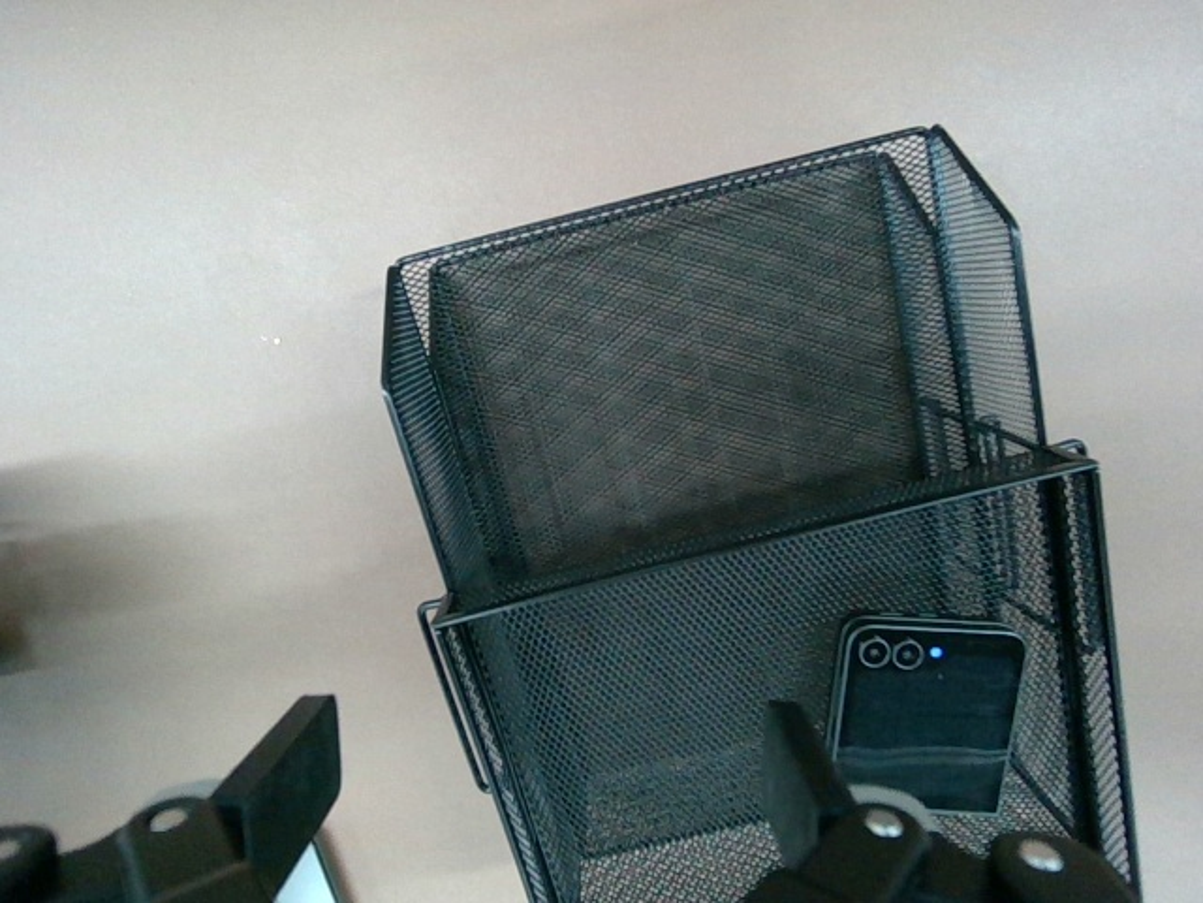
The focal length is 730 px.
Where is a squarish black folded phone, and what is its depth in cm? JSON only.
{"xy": [931, 712], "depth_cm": 29.1}
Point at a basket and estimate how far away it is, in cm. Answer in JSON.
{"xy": [715, 377], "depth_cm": 40.1}
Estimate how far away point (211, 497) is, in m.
0.413
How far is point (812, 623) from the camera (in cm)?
32.5
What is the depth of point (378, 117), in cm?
37.1
